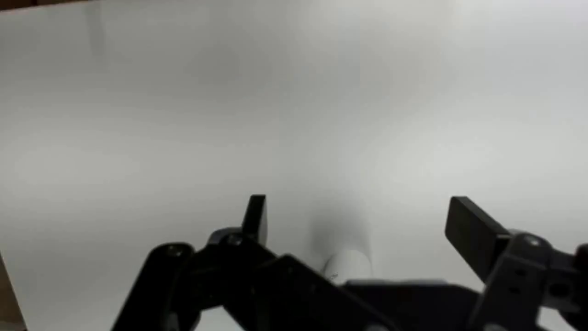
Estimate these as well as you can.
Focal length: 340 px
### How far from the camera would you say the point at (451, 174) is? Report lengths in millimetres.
459

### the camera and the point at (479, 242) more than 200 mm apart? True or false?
false

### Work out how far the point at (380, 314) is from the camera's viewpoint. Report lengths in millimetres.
76

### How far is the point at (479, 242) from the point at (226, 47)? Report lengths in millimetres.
412

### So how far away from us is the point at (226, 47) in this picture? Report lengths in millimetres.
457

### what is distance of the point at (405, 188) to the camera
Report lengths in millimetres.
476

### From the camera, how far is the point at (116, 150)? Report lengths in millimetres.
536

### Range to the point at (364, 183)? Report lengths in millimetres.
484

